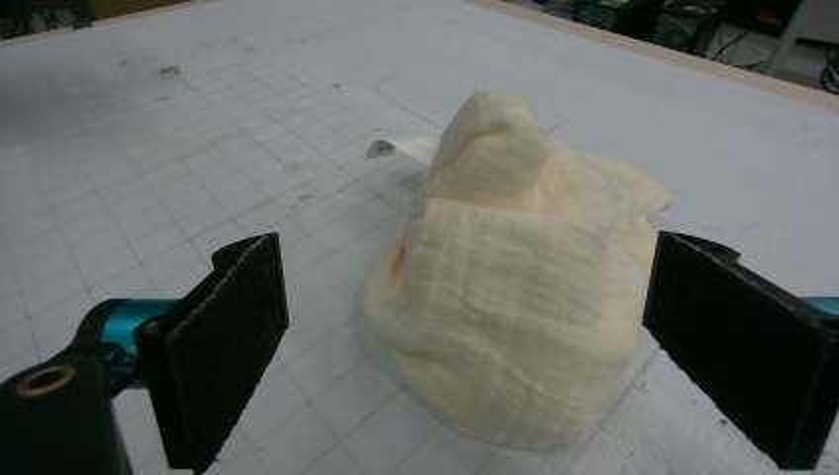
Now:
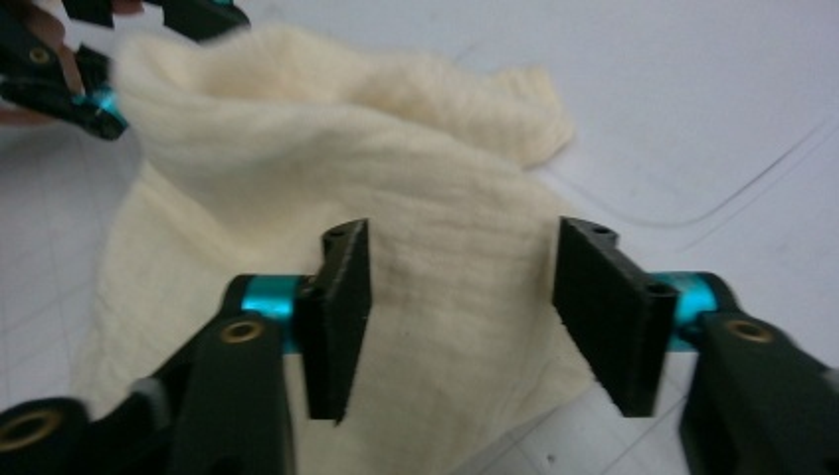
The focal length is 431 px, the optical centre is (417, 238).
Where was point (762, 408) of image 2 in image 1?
on the gripper
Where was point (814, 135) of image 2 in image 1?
[573, 116]
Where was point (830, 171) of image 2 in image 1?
[579, 128]
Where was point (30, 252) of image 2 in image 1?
[63, 171]
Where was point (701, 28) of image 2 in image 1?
[522, 73]
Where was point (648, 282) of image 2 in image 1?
on the gripper
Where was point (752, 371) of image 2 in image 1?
on the gripper
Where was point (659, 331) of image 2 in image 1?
on the gripper
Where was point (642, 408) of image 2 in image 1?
on the gripper
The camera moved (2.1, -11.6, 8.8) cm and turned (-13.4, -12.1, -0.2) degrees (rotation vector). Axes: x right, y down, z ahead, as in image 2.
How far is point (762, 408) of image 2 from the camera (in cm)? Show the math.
Same point in image 1: it moves with the camera, so can't triangulate
Depth ≈ 5.2 cm
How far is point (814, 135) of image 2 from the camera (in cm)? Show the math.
Same point in image 1: (573, 116)
Lens distortion: small
Without the rotation = (573, 116) rotated by (13.4, 12.1, 0.2) degrees = (713, -25)
Disparity in y = -25 − 135 = -160 px
Pixels from centre = -25 − 238 = -263 px
Depth = (focal length × move down − pixels from centre × move ahead) ÷ disparity = (431 × (-11.6) − (-263) × 8.8) ÷ (-160) = (-4999.6 − (-2314.4)) ÷ (-160) = -2685.2 ÷ (-160) = 16.8 cm
